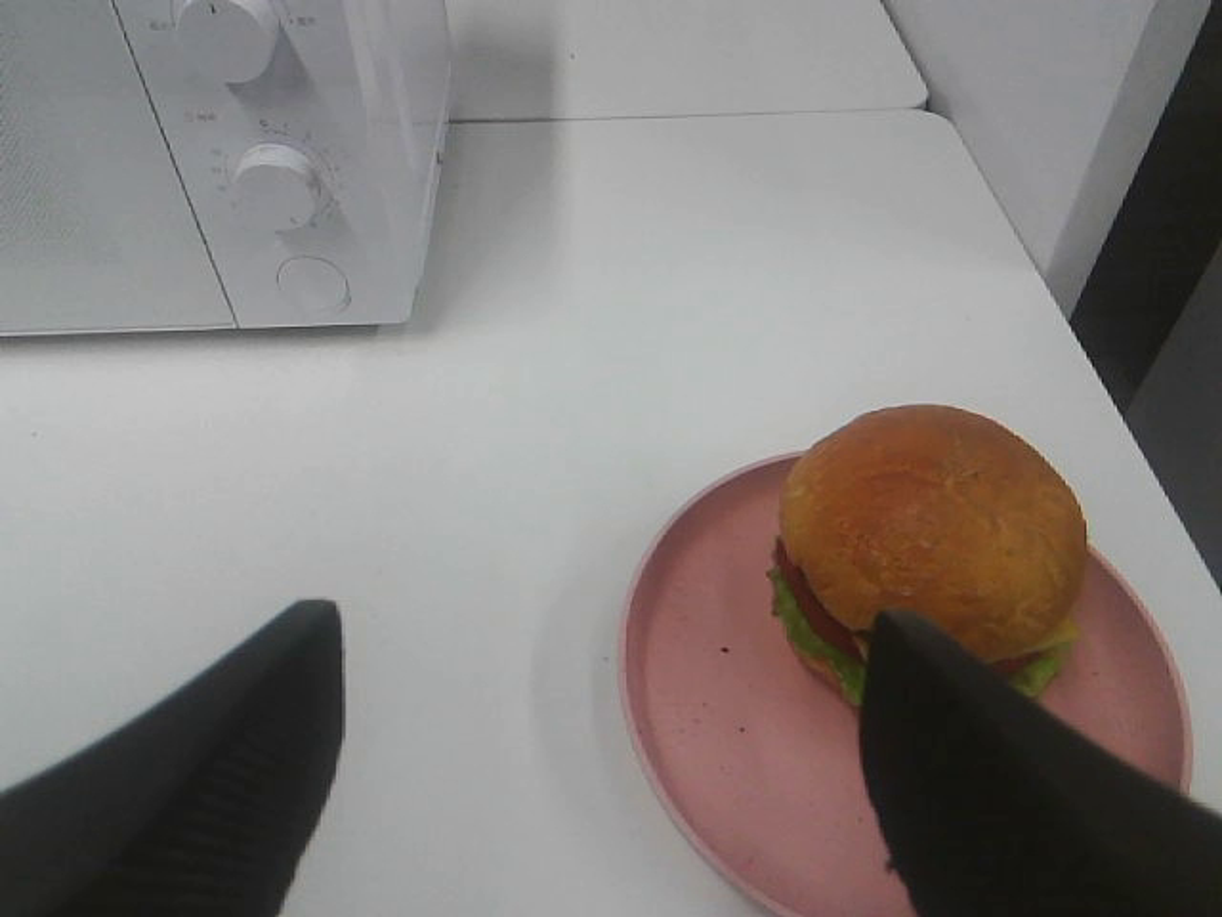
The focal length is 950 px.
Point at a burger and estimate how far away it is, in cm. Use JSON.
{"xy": [930, 526], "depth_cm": 30.4}
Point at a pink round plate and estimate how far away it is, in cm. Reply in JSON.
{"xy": [716, 698], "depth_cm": 36.7}
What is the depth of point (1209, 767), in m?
0.349
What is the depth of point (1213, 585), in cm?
40.5
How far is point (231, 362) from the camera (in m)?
0.511
